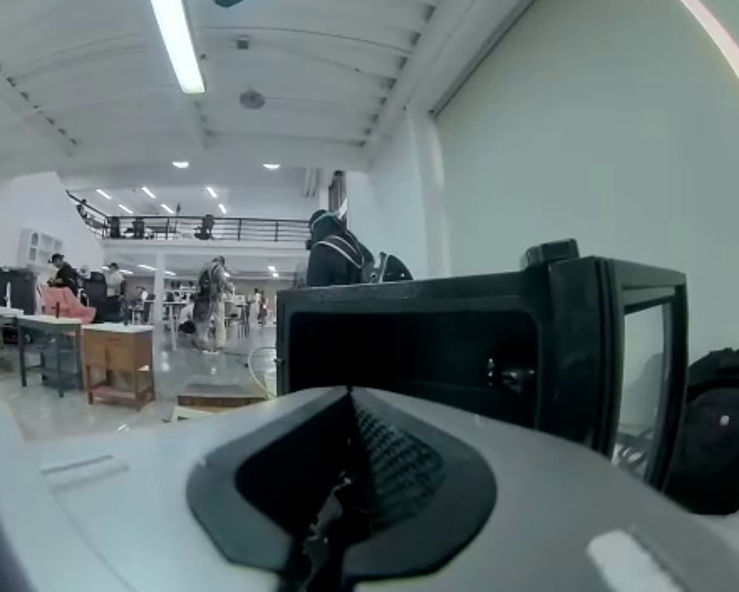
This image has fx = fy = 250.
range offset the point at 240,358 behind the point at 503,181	1.67 m
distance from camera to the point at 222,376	2.29 m
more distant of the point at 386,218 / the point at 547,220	the point at 386,218
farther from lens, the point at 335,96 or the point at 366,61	the point at 335,96
